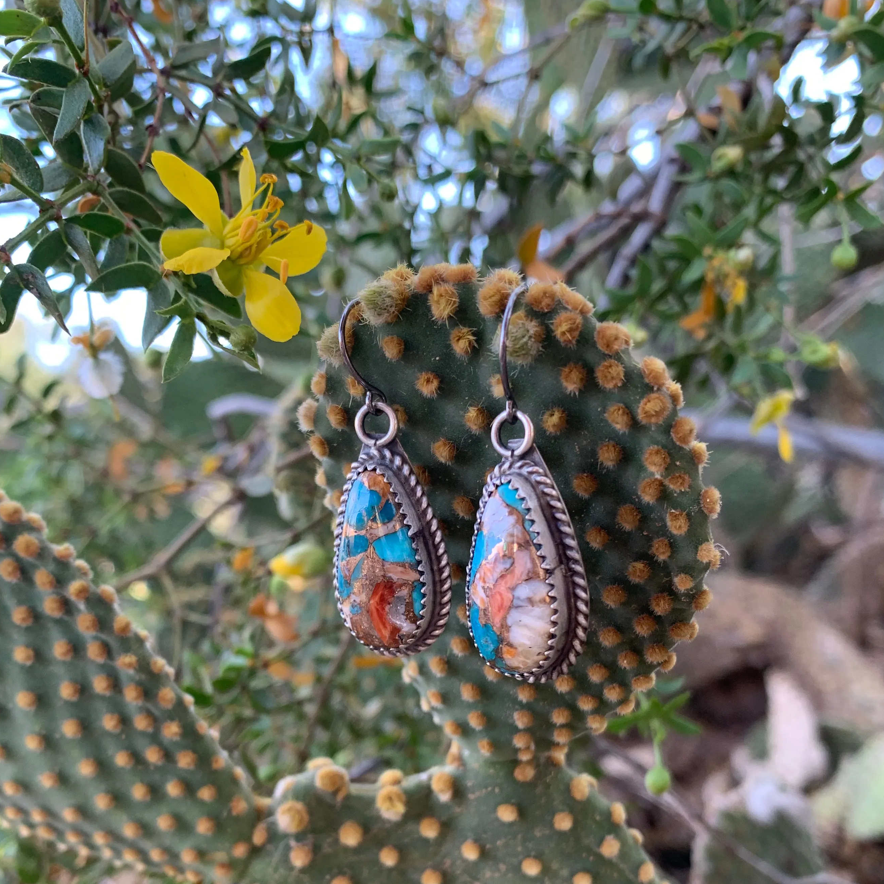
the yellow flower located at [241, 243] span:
1 in
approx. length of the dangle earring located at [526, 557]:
2 in
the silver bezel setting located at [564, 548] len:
1 in
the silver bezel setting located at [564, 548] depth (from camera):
5 in
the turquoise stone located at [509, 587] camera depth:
5 in
